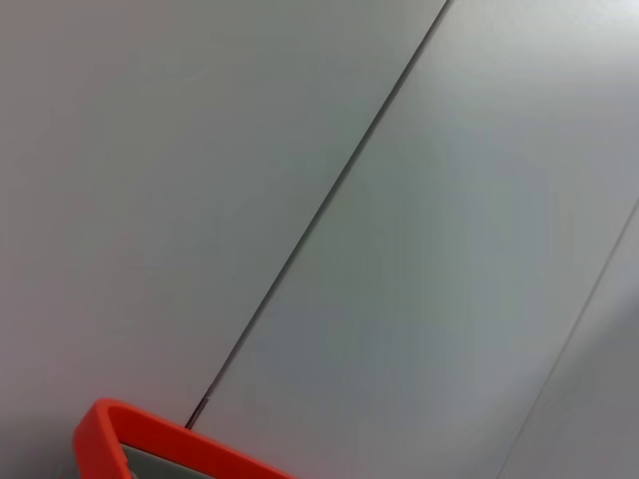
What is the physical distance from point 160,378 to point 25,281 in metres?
0.122

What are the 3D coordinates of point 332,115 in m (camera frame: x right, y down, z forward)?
(0.017, -0.110, 0.518)

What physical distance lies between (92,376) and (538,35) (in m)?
0.543

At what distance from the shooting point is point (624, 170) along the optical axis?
0.758 metres

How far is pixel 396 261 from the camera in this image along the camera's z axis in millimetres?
579

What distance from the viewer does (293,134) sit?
0.500 meters

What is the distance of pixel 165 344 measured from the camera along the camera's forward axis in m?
0.463

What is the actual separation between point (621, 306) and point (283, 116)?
0.553m

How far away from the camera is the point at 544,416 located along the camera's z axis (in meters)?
0.739

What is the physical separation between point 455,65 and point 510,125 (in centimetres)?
9.9

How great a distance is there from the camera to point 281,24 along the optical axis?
1.583 ft

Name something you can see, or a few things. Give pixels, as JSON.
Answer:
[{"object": "orange clip", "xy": [111, 418]}]

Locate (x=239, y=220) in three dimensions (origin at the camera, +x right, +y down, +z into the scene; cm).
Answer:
(-5.9, -1.9, 48.3)

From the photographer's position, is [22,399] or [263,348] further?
[263,348]

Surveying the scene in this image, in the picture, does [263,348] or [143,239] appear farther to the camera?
[263,348]

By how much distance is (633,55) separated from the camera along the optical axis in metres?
0.737

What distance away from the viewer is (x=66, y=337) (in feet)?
1.391

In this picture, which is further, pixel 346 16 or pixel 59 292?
pixel 346 16
